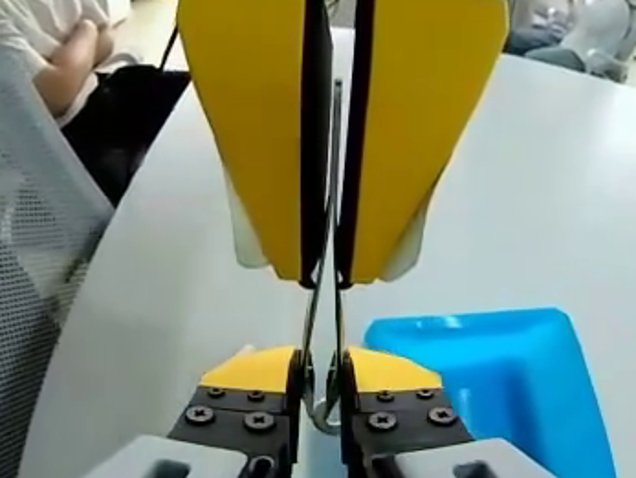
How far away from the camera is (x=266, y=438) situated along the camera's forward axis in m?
0.070

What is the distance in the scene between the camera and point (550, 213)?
1.070 ft

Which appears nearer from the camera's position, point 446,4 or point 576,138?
point 446,4

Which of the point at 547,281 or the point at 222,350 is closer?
the point at 222,350

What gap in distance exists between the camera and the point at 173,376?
0.206 m

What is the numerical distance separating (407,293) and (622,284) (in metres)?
0.209

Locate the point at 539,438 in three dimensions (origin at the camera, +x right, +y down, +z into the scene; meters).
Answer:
(0.127, 0.125, 0.180)

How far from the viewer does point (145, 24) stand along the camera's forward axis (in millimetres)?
2598

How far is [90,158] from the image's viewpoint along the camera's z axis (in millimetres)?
659

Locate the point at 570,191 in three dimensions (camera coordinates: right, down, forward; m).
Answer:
(0.273, -0.041, 0.352)

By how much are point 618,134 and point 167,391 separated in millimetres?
668

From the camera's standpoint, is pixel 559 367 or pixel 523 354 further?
pixel 523 354

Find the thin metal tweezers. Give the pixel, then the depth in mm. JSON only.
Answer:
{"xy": [321, 339], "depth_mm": 233}

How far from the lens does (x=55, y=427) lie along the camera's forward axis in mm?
167

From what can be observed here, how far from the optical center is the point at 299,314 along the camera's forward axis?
245 mm

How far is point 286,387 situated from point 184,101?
1.320ft

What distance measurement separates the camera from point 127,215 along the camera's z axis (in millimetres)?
286

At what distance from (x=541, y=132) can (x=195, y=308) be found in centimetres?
45.5
